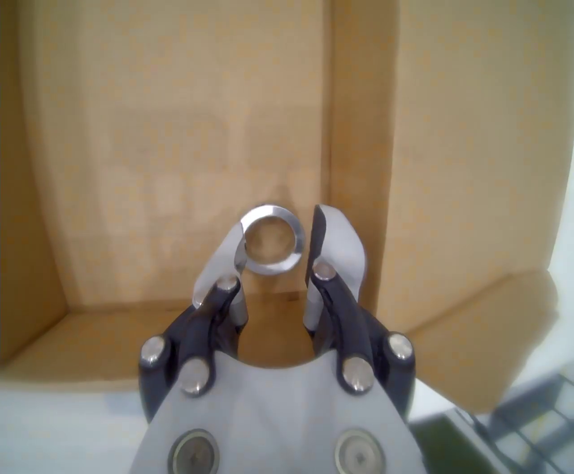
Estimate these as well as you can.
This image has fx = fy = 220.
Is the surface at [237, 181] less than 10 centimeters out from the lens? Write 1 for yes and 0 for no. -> 0
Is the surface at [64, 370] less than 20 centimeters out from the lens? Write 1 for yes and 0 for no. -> 1
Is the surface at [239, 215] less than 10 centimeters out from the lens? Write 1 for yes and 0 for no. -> 0
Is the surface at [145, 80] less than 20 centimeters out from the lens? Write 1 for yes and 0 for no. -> 1
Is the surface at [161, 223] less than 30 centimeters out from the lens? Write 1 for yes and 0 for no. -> 1
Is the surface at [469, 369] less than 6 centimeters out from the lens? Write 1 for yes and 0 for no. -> 0
